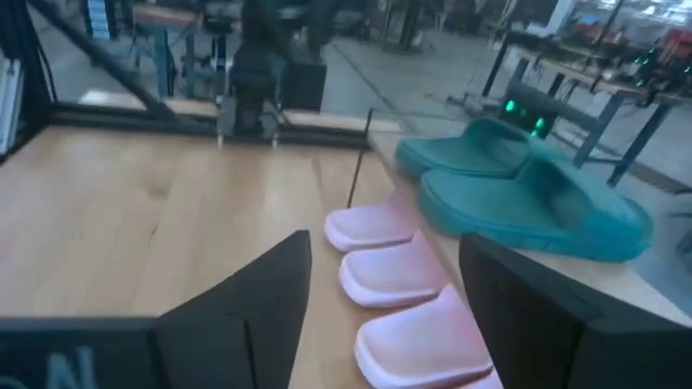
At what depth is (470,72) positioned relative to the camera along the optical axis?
434.5cm

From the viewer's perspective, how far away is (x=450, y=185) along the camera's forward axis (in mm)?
345

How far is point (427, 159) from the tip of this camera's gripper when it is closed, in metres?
0.292

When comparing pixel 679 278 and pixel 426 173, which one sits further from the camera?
pixel 679 278

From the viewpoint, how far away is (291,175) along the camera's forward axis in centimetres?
65.2

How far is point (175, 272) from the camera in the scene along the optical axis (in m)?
0.415

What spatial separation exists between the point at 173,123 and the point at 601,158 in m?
3.849

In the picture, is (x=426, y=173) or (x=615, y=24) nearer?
(x=426, y=173)

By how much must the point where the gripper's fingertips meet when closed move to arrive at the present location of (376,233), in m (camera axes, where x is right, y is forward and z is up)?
(0.036, 0.411, -0.041)

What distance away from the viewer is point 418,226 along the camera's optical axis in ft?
1.142

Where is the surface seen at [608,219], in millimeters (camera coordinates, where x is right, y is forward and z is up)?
(237, 313, -23)

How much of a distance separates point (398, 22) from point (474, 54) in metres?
1.005

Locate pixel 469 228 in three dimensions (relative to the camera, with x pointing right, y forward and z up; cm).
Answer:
(10.8, 30.5, -3.0)

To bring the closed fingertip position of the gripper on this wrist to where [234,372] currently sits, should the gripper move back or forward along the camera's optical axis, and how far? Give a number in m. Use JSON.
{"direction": "back", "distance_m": 0.046}

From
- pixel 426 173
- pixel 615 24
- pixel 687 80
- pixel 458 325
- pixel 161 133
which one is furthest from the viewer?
pixel 615 24

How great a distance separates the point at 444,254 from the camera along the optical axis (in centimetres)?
30.5

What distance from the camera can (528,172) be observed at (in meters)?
0.382

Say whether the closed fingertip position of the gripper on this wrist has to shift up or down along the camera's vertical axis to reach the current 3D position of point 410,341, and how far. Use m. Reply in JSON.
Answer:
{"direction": "down", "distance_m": 0.142}

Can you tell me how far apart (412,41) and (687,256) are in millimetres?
3414

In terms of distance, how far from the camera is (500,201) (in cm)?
34.3

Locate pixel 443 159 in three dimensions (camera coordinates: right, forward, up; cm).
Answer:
(11.1, 39.5, 3.9)

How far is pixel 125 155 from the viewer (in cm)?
59.6

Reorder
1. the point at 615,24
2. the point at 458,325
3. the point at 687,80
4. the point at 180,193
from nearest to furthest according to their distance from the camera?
the point at 458,325 < the point at 180,193 < the point at 687,80 < the point at 615,24

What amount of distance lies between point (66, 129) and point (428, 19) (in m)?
4.335

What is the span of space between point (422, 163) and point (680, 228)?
3.643 m

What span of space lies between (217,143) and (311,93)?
1759 mm

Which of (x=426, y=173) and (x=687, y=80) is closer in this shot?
(x=426, y=173)
